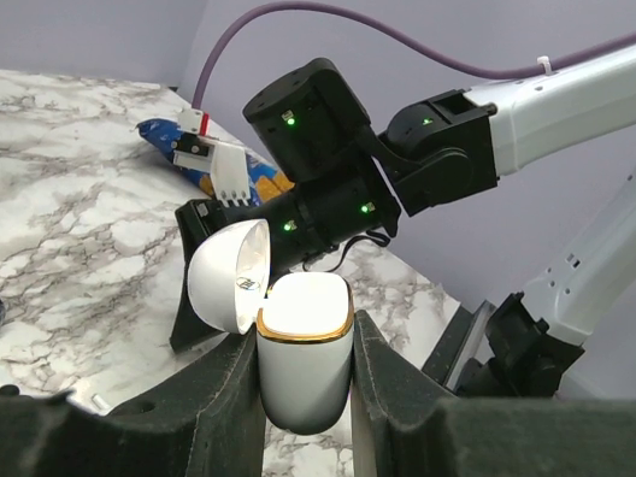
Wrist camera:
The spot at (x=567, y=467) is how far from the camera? 30 millimeters, roughly.
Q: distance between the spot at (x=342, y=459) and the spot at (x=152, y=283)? 244 millimeters or so.
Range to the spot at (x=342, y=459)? 394 millimeters or so.
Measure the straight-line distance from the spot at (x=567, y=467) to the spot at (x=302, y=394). That's roughly 77 millimeters.
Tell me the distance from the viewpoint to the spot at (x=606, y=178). Around 672 millimeters.
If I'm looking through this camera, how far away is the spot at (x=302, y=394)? Around 102 millimeters.
